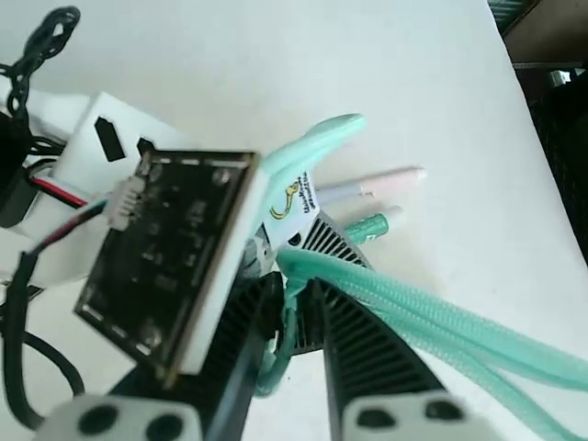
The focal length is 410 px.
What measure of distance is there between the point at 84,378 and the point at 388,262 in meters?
0.246

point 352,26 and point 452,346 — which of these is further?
point 352,26

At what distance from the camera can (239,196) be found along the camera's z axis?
0.098 meters

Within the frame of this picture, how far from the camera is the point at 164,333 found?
0.310ft

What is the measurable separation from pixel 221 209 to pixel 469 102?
40.6cm

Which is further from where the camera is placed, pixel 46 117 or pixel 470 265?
pixel 470 265

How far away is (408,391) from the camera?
0.084 m

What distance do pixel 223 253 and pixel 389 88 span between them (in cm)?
34.9

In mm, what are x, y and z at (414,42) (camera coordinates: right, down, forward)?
(114, -181, 423)

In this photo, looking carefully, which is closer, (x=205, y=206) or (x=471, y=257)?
(x=205, y=206)

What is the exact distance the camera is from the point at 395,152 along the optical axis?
38.9cm

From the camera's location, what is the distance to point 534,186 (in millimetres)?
447

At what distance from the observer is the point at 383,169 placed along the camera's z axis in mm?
381

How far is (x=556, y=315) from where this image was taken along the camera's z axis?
42.4 centimetres

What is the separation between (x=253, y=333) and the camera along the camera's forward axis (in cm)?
10.7

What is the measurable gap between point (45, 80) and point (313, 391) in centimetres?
30.6

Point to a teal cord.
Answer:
(289, 322)

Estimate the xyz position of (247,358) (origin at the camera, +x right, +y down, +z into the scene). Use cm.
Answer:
(-1.3, 3.3, 10.0)
